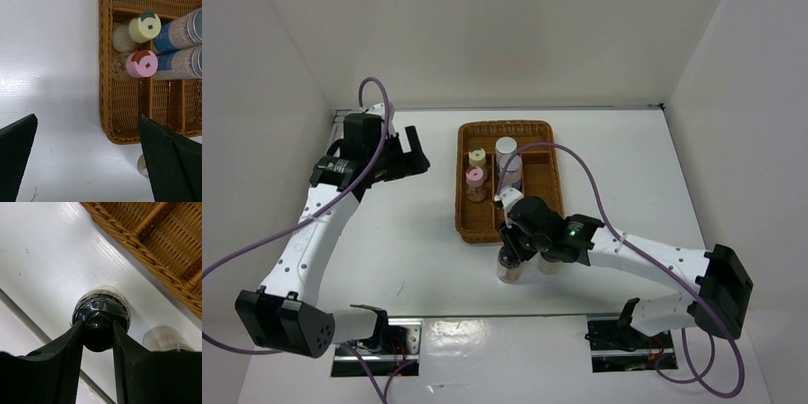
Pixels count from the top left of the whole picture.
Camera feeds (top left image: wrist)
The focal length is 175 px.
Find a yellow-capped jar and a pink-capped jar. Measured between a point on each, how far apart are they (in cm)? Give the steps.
Yellow-capped jar: pixel (145, 26), depth ≈ 29.7 cm
Pink-capped jar: pixel (142, 64), depth ≈ 29.8 cm
Difference in the image plane ≈ 6.4 cm
Depth difference = 29.8 - 29.7 = 0.1 cm
Straight-line distance = √(difference in the image plane² + depth difference²) = √(6.4² + 0.1²) = 6.4 cm
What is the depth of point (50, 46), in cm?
36.5
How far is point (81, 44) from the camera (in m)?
0.383
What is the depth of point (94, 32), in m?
0.389
